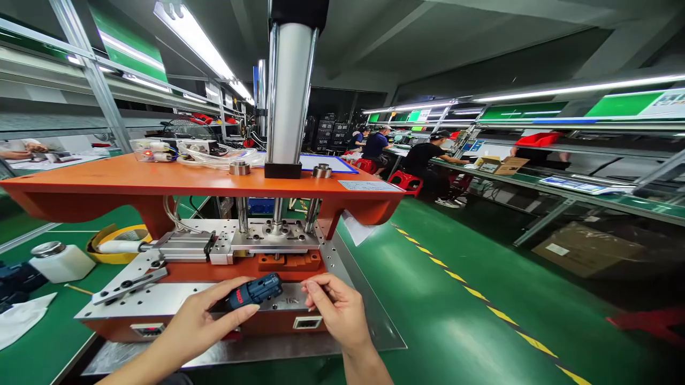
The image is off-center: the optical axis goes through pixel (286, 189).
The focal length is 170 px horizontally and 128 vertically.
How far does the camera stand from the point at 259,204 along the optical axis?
5.212 feet

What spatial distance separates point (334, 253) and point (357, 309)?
0.17 m

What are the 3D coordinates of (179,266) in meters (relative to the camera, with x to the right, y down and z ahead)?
(-0.206, 0.198, 0.326)

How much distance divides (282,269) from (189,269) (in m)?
0.18

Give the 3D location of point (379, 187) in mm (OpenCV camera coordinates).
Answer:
(120, -2, 218)

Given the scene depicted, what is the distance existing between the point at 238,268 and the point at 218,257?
57 mm

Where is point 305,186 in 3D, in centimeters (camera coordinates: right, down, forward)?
(2.9, -0.4, 25.9)

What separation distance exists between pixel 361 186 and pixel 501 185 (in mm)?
4067

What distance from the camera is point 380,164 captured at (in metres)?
3.14

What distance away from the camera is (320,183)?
25.7 centimetres

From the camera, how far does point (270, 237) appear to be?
30.2 centimetres

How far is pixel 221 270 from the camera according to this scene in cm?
33.1

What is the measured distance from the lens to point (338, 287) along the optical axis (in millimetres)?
246

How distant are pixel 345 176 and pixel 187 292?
37.4 centimetres

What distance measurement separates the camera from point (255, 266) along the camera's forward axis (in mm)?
344

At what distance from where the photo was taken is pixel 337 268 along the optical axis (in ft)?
1.17

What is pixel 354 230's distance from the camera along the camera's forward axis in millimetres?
318

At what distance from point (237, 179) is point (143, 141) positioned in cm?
16.6
